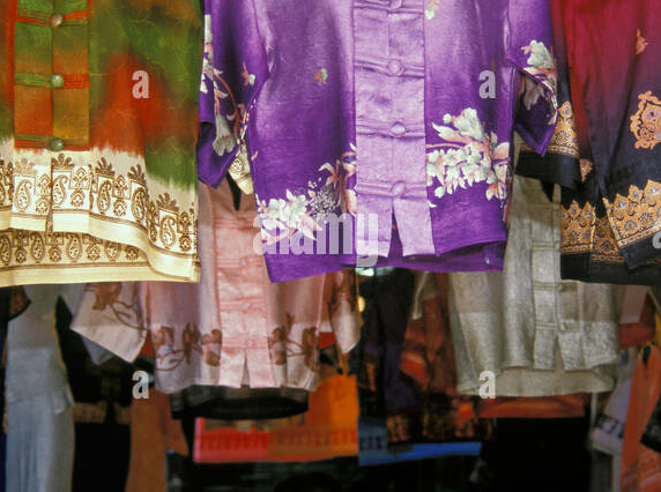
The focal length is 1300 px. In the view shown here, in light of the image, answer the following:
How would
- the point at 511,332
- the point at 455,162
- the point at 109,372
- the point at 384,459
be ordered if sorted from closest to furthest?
the point at 455,162 < the point at 511,332 < the point at 109,372 < the point at 384,459

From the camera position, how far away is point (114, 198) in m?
2.74

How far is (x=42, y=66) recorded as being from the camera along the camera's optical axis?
275 cm

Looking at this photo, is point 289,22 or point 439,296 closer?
point 289,22

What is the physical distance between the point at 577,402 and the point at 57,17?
351cm

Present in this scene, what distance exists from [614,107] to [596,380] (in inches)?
65.6

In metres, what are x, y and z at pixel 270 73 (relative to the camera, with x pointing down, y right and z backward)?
(-0.37, -0.13, -2.82)

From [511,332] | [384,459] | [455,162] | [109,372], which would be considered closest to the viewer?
[455,162]

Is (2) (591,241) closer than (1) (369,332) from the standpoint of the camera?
Yes

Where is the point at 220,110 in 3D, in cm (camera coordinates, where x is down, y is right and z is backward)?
(-29, -24, -283)

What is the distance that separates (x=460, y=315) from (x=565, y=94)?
1.45 m

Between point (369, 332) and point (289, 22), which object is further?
point (369, 332)

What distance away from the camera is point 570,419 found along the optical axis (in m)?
8.05

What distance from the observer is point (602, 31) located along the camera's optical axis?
2.84 m

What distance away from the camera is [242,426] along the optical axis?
6.03m

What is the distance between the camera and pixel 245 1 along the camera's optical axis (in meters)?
2.82

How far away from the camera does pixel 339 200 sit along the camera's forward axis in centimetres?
278

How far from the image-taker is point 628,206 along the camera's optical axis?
2.81m

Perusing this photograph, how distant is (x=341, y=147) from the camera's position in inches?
109

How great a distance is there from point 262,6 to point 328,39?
160 millimetres

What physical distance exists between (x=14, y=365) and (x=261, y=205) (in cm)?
208

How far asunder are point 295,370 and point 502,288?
0.75m

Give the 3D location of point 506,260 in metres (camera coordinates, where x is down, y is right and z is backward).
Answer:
(0.05, 0.56, -4.16)
